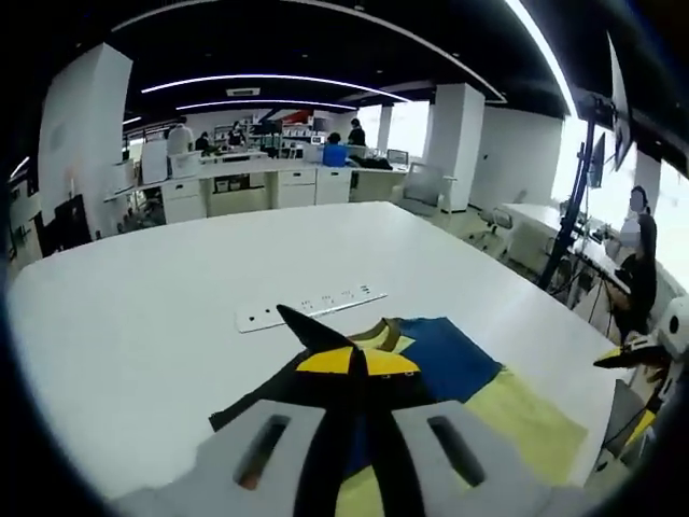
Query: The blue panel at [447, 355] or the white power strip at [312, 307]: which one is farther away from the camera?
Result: white power strip
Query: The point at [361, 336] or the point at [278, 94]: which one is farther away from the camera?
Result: point at [278, 94]
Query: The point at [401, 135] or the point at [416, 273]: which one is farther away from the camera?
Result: point at [401, 135]
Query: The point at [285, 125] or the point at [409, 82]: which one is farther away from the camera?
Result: point at [285, 125]
